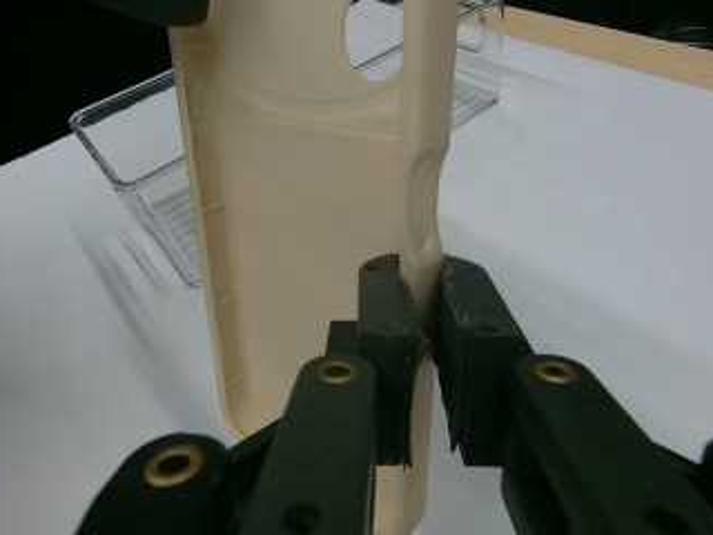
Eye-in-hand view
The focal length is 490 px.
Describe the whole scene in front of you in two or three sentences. My dark gripper jaws are closed around the edge of a thin, beige, shell-like piece with a rounded opening near the top. Behind it, a clear plastic container sits on a white surface. A light wood-coloured edge runs along the upper right, and the background beyond the surface is dark.
Estimate how far from the lens the spot at (651,277) is. Measure in cm. 22.1 centimeters
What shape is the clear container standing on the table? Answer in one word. Rectangular
Looking from the camera, how much further away is the spot at (573,310) than the case at (315,188) in cm? 11.5 centimeters
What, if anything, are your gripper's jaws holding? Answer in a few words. The edge of a beige cutting board-like or case-like piece
